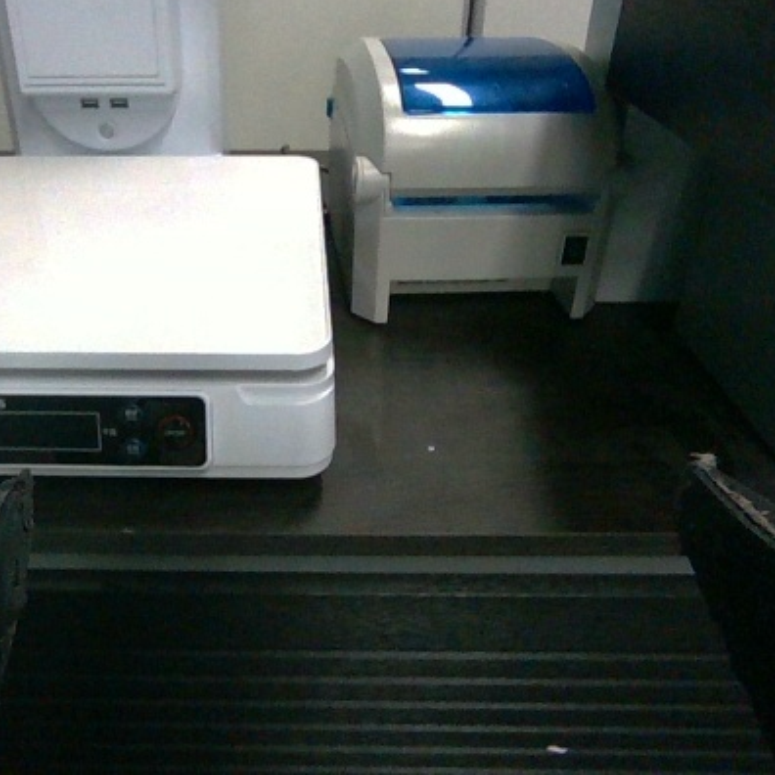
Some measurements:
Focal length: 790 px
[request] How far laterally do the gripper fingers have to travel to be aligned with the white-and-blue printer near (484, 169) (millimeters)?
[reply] 118 mm right
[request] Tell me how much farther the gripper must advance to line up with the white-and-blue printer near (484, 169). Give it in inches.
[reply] 16.1 in
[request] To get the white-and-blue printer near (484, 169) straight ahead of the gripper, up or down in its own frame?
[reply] down
